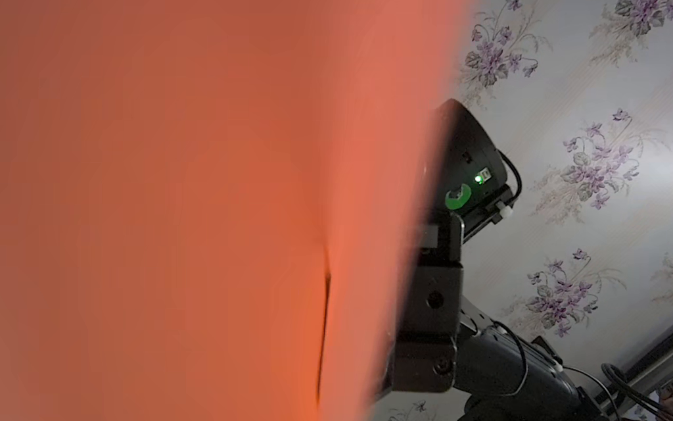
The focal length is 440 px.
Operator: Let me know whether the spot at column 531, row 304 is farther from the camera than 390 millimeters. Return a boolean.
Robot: True
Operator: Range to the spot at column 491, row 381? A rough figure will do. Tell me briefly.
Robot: Estimated at 361 millimeters.
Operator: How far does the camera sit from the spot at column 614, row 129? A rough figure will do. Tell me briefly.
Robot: Roughly 696 millimeters from the viewpoint.
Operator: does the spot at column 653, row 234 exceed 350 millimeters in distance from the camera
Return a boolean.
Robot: True
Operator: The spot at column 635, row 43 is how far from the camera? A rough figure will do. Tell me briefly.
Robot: 675 millimeters from the camera.
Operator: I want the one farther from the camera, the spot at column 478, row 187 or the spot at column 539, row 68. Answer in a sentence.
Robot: The spot at column 539, row 68 lies farther out.
